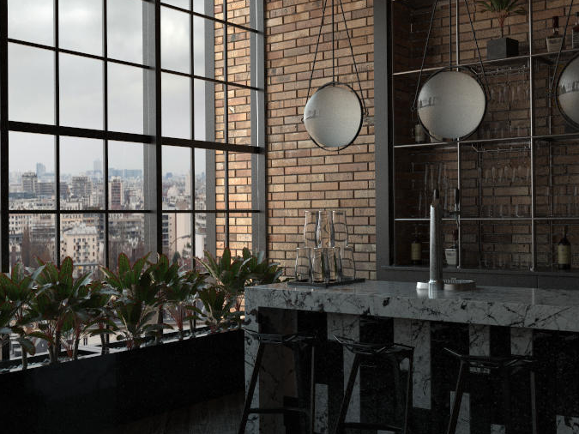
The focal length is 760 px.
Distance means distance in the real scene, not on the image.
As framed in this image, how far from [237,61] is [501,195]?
2.49m

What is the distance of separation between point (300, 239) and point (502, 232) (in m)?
1.69

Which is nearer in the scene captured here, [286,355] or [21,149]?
[286,355]

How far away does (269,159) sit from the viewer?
667cm

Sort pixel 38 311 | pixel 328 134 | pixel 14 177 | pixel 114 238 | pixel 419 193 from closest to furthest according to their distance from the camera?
pixel 328 134
pixel 38 311
pixel 14 177
pixel 114 238
pixel 419 193

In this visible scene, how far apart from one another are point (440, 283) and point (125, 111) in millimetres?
2835

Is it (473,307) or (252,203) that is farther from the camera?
(252,203)

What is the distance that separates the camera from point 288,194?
6.52 m

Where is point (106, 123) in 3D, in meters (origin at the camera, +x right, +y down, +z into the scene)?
(-1.28, -0.66, 5.44)

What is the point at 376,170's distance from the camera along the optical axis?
5.95 metres

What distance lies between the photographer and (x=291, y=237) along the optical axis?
21.4ft

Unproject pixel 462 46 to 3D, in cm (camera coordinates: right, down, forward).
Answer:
(137, -135, 592)

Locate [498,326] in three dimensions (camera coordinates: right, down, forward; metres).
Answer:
(0.98, 0.51, 3.51)

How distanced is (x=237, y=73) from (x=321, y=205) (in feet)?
4.41

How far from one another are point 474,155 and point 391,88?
838 millimetres

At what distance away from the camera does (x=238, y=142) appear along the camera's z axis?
6.51 meters

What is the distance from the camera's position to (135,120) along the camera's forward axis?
223 inches

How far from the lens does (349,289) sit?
13.2 ft

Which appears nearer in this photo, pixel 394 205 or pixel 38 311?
pixel 38 311

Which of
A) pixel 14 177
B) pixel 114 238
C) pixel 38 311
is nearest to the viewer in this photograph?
pixel 38 311

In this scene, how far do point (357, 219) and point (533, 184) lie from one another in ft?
4.83

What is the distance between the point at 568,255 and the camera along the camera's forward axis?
17.0 feet

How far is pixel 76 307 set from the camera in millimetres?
4678
